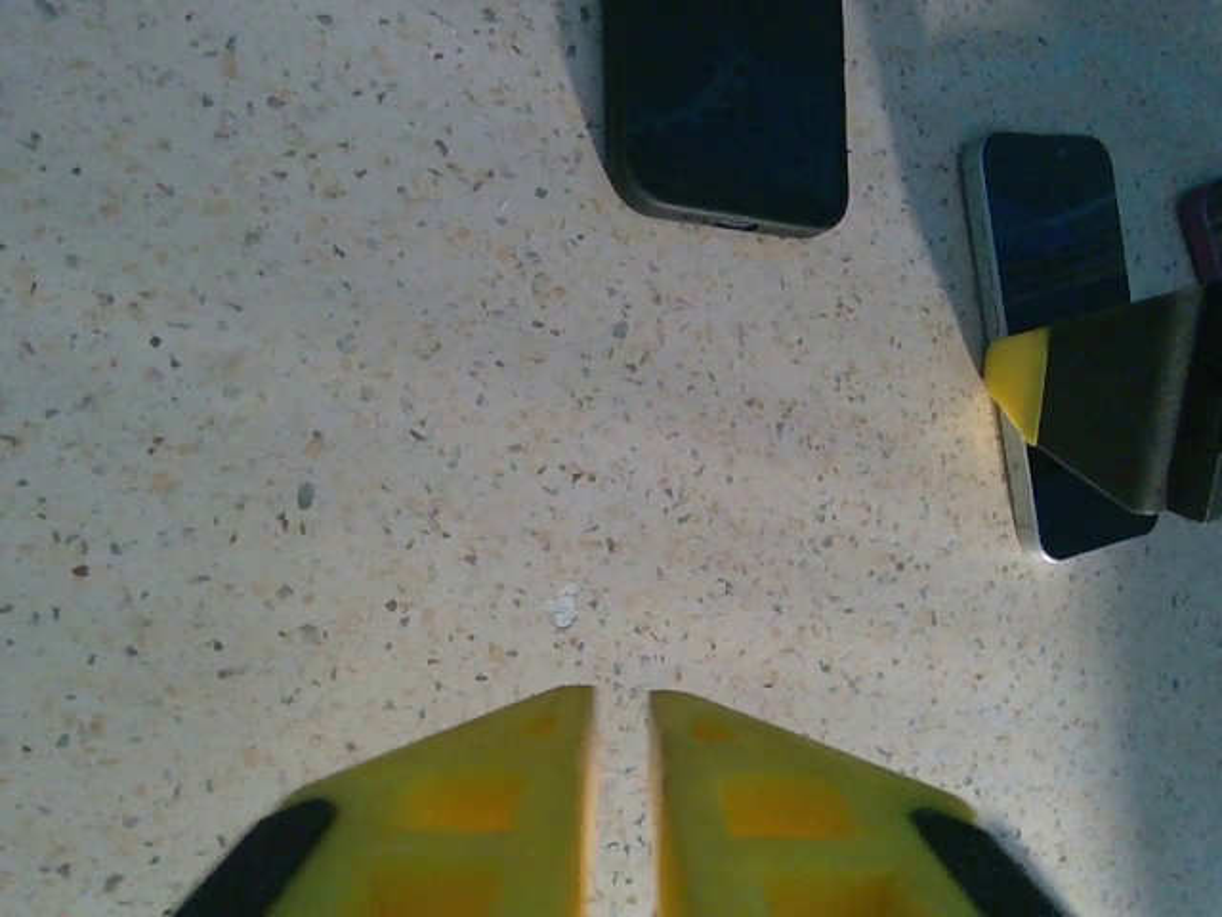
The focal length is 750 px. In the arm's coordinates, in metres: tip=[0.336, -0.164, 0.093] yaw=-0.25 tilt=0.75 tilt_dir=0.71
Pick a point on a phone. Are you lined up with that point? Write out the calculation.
Phone: pixel (722, 96)
Going straight down, the gripper lands at: (451, 649)
Offset right in the picture ≈ 0.065 m
Offset up in the picture ≈ 0.142 m
Picture right, in the arm's axes = (cos(yaw), sin(yaw)) = (cos(-0.25), sin(-0.25)) = (0.969, -0.247)
Picture up, in the arm's axes = (-sin(yaw), cos(yaw)) = (0.247, 0.969)
Move = offset right × picture right + offset up × picture up = 0.065 × (0.969, -0.247) + 0.142 × (0.247, 0.969) = (0.098, 0.122) m
New position = tip + move = (0.336, -0.164) + (0.098, 0.122) = (0.434, -0.042) m
Length of the move = √(0.098² + 0.122²) = 0.156 m
Lined up (within 0.02 m)? 0.156 ≥ 0.02, so no
